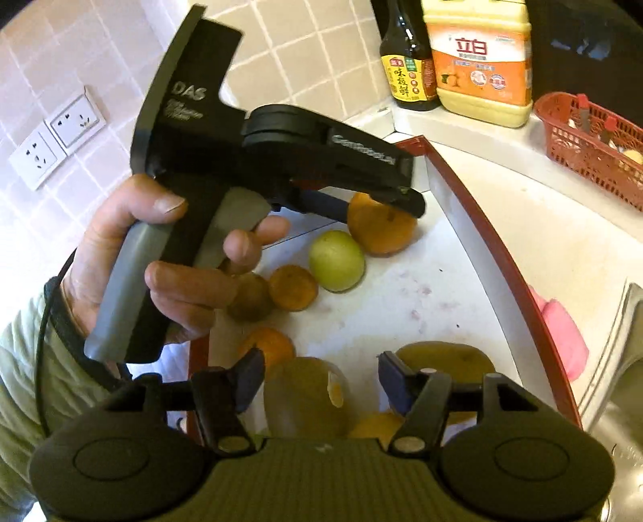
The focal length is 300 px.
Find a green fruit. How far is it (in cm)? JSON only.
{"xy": [336, 258], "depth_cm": 22.7}
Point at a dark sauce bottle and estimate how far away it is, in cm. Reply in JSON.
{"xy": [405, 49], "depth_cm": 31.9}
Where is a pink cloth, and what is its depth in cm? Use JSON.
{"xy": [568, 339], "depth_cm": 16.7}
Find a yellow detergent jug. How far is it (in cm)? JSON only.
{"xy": [469, 86], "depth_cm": 30.4}
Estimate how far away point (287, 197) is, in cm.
21.4
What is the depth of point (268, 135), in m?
0.116
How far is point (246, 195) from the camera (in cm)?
15.1
